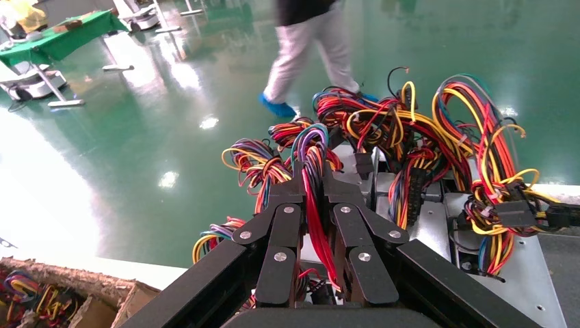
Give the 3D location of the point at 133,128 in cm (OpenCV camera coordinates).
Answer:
(-143.0, -34.8, 266.1)

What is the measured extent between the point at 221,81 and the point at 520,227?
10.357ft

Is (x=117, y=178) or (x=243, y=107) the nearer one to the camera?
(x=117, y=178)

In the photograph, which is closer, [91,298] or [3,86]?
[91,298]

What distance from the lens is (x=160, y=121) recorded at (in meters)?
2.661

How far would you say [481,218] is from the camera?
23.2 centimetres

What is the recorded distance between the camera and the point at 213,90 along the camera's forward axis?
116.10 inches

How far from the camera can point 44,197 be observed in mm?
2126

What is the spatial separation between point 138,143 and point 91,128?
2.433 ft

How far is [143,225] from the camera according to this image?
1.757m

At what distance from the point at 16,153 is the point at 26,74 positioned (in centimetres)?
118.6

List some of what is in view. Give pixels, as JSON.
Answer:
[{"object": "red wires", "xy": [318, 220]}]

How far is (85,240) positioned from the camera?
1756 mm

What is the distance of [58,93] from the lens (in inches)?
128.83

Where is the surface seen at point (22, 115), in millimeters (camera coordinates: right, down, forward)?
(-3076, -598, 3362)

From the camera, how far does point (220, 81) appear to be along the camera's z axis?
308.3 centimetres

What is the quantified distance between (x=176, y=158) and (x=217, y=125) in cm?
45.1

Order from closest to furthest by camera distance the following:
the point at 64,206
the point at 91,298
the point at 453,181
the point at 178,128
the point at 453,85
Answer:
the point at 453,85, the point at 453,181, the point at 91,298, the point at 64,206, the point at 178,128
